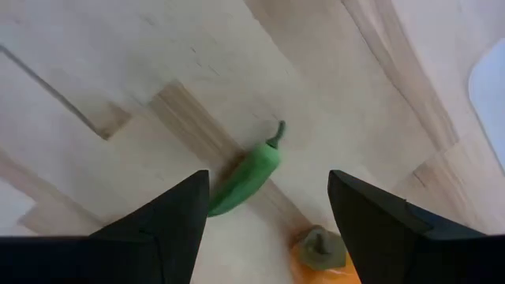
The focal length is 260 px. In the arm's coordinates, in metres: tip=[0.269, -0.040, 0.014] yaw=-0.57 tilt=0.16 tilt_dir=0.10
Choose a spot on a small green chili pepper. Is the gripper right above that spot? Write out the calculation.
Small green chili pepper: pixel (252, 177)
Going straight down, the gripper lands at: (270, 172)
Offset right in the image: about -0.009 m
Offset up in the image: about -0.002 m
Image right, in the arm's axes = (cos(yaw), sin(yaw)) = (cos(-0.57), sin(-0.57)) = (0.842, -0.540)
Image up, in the arm's axes = (-sin(yaw), cos(yaw)) = (0.540, 0.842)
Move = offset right * image right + offset up * image up = -0.009 * (0.842, -0.540) + (-0.002) * (0.540, 0.842) = (-0.009, 0.003) m
Goal = tip + move = (0.269, -0.040) + (-0.009, 0.003) = (0.260, -0.037) m
Length of the move = sqrt((-0.009)^2 + 0.003^2) = 0.009 m
Lined up (within 0.02 m)? 0.009 < 0.02, so yes
